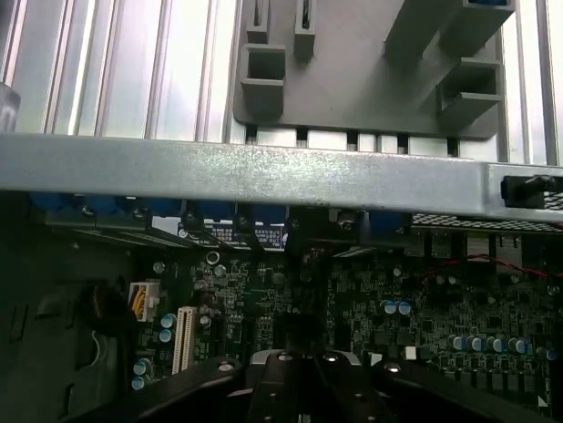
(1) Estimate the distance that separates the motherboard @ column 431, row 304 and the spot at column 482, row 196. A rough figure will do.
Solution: around 6 inches
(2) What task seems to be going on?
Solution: Assembling or disassembling computer hardware
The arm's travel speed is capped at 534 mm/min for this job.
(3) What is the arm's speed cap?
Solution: The arm's travel speed is capped at 534 mm/min.
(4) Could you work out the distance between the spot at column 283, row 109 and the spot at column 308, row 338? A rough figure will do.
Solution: around 7 inches
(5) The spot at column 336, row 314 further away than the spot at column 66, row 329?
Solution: yes
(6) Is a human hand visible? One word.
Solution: No
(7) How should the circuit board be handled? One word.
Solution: Gently
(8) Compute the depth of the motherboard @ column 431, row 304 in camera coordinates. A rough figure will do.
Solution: around 9 inches
